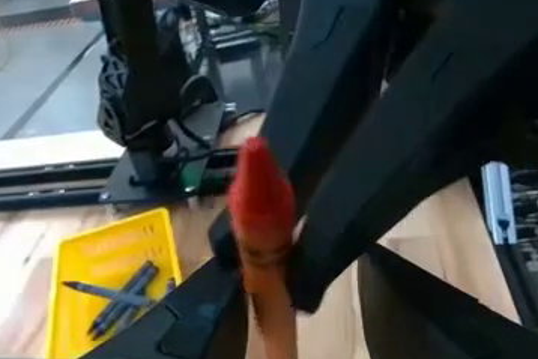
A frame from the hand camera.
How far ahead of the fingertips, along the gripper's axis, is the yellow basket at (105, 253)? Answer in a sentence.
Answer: For the fingertips to be even with the yellow basket, the arm must advance 33.9 centimetres.
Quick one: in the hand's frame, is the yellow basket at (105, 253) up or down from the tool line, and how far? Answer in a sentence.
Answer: The gripper's vertical error to the yellow basket at (105, 253), expressed in its own frame, is 17.8 centimetres down.
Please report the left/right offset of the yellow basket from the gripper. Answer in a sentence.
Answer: The left/right displacement of the yellow basket relative to the tool tip is 17.1 centimetres left.
